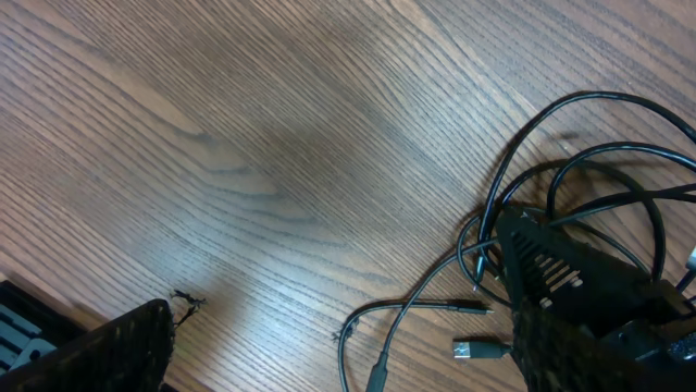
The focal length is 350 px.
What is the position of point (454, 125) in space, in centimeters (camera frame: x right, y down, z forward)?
(7.5, -5.1, 25.3)

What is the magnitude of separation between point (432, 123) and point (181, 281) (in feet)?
0.77

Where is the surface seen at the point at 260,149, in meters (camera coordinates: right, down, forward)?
(-0.065, -0.034, 0.261)

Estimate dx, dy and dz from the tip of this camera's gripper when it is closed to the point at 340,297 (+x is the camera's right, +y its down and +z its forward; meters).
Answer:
(-0.006, 0.049, 0.193)

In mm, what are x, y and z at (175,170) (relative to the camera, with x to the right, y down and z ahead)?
(-131, -20, 266)

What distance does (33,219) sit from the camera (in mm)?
278

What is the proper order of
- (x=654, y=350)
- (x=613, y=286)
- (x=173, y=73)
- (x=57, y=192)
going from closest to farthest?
(x=654, y=350)
(x=613, y=286)
(x=173, y=73)
(x=57, y=192)

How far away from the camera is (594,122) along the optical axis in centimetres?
25.0

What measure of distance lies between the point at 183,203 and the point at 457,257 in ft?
0.71

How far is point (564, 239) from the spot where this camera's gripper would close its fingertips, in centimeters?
17.2

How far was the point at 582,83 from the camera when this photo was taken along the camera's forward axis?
0.802 ft

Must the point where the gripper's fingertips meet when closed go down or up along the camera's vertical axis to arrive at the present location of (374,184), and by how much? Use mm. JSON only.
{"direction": "up", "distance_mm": 43}

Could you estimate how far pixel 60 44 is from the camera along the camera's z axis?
24.6 centimetres

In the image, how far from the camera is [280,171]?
26.4cm

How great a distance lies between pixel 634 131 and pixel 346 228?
8.67 inches

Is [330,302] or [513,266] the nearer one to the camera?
[513,266]

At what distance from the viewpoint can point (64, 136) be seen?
262mm

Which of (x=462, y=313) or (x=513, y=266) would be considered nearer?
(x=513, y=266)

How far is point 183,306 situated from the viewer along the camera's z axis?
0.29 metres

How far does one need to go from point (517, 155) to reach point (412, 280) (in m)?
0.12

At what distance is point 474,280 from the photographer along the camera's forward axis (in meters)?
0.28

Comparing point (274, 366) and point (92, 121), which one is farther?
point (274, 366)

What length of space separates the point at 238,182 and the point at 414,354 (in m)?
0.20

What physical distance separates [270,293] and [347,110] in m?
0.16

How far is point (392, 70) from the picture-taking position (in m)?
0.24

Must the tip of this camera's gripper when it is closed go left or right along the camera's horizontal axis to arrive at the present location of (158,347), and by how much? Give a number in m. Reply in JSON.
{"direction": "left", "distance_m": 0.047}

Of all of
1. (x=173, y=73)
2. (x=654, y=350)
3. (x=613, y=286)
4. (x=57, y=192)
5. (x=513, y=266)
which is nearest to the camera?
(x=654, y=350)
